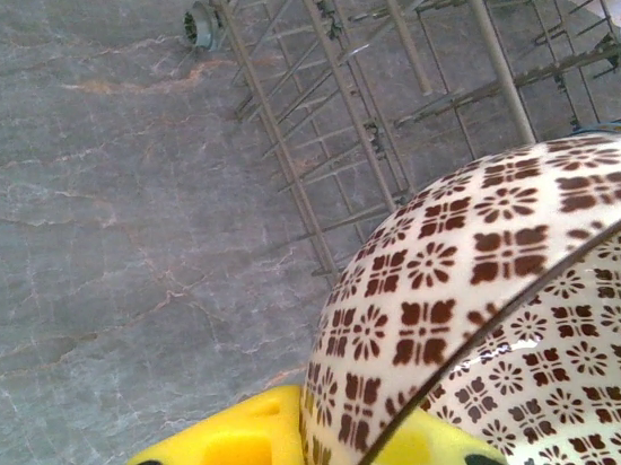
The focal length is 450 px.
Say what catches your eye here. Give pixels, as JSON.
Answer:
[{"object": "grey wire dish rack", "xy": [338, 95]}]

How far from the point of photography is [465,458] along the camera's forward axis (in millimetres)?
61

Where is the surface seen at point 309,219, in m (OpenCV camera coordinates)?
(0.000, -0.011, 0.388)

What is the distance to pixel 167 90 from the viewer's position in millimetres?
356

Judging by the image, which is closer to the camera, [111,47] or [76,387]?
[76,387]

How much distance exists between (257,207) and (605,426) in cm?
28.5

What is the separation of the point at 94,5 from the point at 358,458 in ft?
1.283

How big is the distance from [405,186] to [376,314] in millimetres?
398

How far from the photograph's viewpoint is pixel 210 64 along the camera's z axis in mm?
376

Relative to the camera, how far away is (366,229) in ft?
1.364

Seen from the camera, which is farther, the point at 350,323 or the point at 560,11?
the point at 560,11

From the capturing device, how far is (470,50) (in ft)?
1.729

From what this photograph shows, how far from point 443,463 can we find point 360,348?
20 mm

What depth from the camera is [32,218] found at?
29.9 centimetres

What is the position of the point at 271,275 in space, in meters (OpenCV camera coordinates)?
(-0.032, 0.036, 0.366)

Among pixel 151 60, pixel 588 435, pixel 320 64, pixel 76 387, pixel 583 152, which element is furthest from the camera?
pixel 320 64

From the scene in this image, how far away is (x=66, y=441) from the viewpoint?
28.4 cm

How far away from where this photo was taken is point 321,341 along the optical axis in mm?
76
